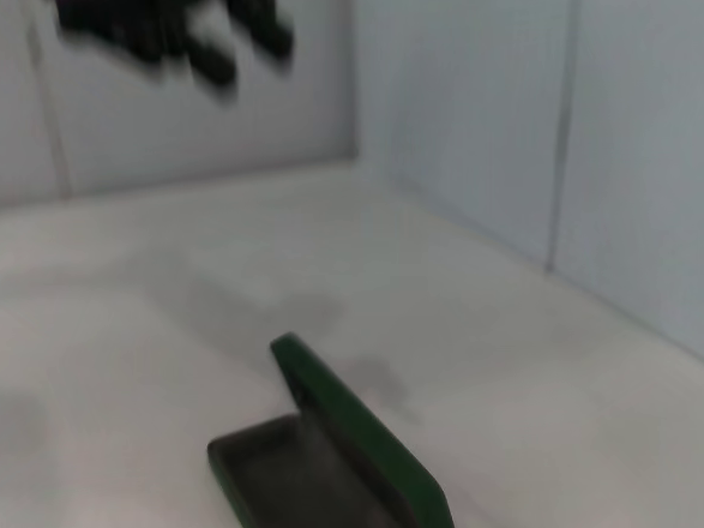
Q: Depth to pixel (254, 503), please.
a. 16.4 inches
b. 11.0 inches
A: a. 16.4 inches
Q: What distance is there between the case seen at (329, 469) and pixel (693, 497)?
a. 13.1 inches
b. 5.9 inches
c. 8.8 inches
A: c. 8.8 inches
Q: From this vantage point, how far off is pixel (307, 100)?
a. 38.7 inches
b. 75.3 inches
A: a. 38.7 inches
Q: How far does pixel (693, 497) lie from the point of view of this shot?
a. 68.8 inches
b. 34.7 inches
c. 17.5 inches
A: c. 17.5 inches
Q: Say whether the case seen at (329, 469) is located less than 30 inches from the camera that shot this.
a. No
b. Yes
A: b. Yes
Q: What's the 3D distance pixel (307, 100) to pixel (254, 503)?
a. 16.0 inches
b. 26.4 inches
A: b. 26.4 inches
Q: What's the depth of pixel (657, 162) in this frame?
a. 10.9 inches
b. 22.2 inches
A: b. 22.2 inches
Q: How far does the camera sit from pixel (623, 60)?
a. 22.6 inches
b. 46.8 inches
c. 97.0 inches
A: a. 22.6 inches
